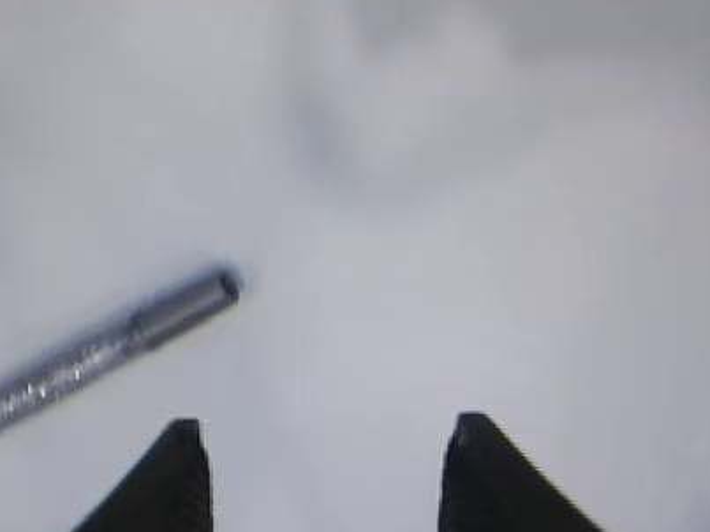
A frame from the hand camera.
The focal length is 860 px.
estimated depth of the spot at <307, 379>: 27.1 centimeters.
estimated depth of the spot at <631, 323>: 24.8 centimeters.
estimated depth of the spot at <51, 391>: 28.8 centimeters.
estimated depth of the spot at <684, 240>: 24.0 centimeters.
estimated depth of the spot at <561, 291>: 24.9 centimeters.
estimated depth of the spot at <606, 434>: 25.7 centimeters.
